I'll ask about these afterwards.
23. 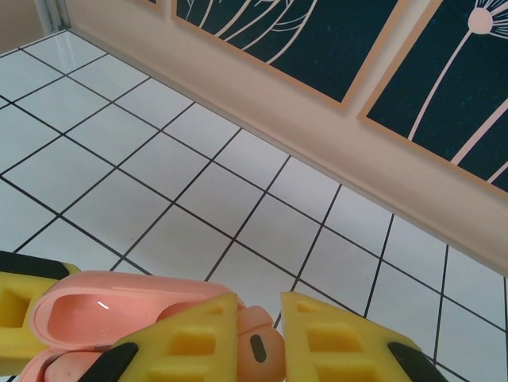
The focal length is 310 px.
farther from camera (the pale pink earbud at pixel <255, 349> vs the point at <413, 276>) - The point at <413, 276>.
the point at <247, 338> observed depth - 3 inches.
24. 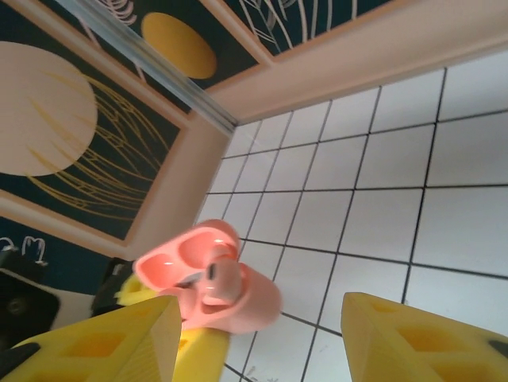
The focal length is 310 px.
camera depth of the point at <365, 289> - 15 inches.
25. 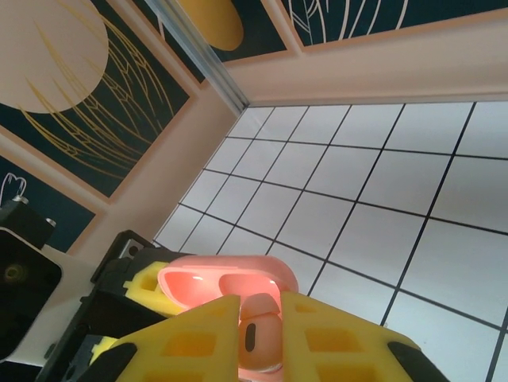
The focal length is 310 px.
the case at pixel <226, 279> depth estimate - 4 inches.
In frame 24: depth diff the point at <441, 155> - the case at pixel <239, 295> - 11 inches.
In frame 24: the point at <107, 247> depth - 27 inches.
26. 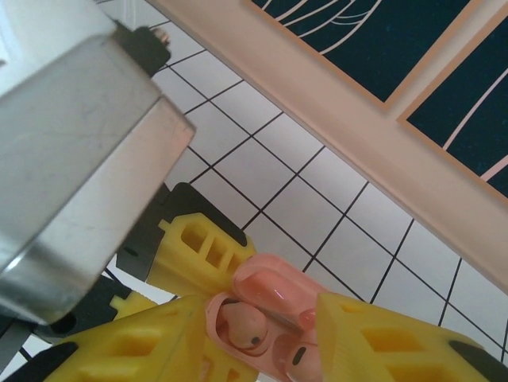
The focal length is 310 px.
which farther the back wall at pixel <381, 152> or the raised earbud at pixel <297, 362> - The back wall.
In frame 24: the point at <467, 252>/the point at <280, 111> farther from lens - The point at <280, 111>.
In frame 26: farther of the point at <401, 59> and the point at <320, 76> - The point at <320, 76>.
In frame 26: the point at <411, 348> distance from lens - 3 inches.
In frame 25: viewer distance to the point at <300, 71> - 25 inches.
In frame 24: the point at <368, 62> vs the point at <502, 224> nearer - The point at <502, 224>.
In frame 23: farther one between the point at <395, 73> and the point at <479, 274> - The point at <479, 274>.
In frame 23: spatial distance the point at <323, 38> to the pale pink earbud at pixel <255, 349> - 18 inches.
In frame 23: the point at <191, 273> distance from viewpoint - 15 inches.
